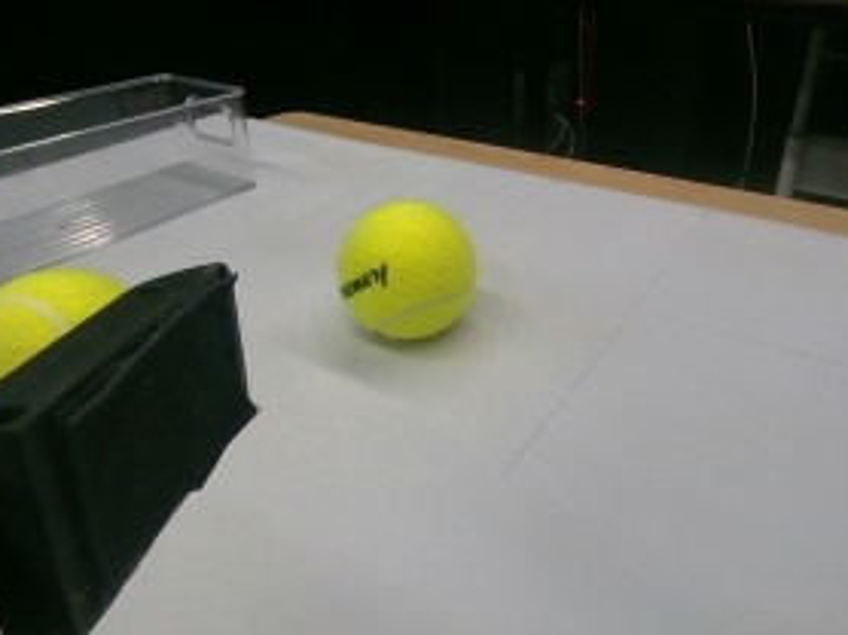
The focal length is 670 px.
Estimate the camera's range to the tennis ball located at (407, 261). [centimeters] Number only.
28.8
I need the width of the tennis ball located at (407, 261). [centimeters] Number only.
6.2
